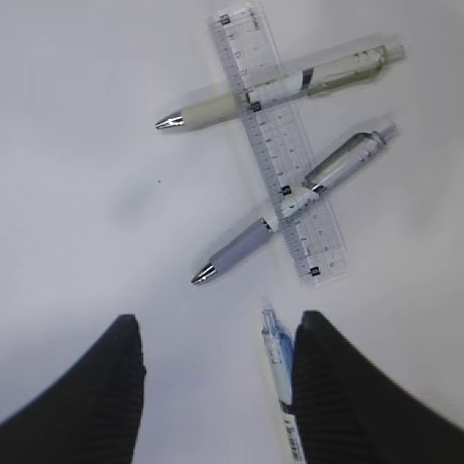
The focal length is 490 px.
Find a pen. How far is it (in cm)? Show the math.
Pixel: (315, 81)
Endpoints: (164, 128), (404, 53)
Size in the image = √((404 − 164)² + (128 − 53)²) = 251 px
Actual size ≈ 14.7 cm
Distance = focal length × actual size / size in the image = 490 × 14.7 / 251 = 28.7 cm
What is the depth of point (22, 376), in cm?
29.2
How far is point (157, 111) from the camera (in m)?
0.287
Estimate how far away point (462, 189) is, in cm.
30.0
